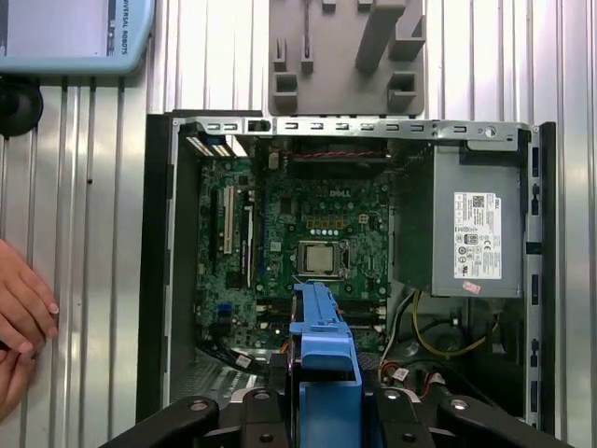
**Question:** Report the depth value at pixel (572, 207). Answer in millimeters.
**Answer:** Roughly 490 mm.

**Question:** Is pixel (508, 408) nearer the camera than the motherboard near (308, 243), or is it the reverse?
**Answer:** Pixel (508, 408).

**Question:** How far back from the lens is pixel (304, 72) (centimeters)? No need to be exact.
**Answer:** Roughly 50 cm.

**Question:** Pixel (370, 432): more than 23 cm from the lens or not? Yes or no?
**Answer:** No.

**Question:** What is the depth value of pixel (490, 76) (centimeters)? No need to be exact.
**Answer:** Roughly 50 cm.

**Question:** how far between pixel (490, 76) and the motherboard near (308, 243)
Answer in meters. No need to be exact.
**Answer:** Roughly 0.34 m.

